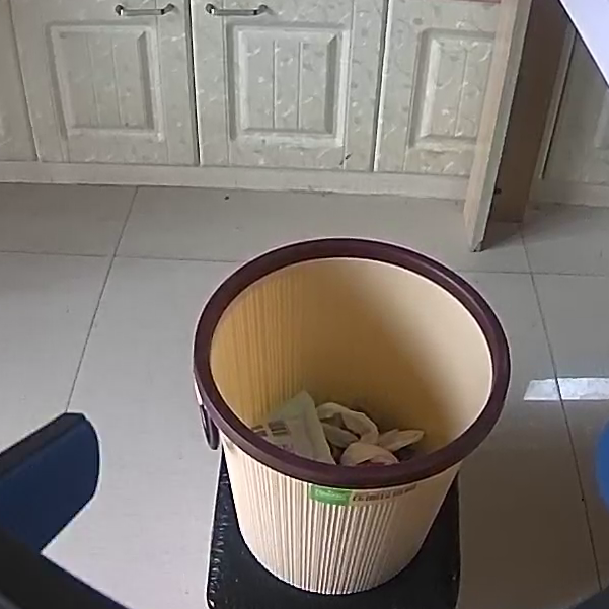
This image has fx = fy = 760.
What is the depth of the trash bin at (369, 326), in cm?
72.6
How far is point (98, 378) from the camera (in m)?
1.192
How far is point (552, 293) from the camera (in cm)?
140.6
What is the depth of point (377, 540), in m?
0.626
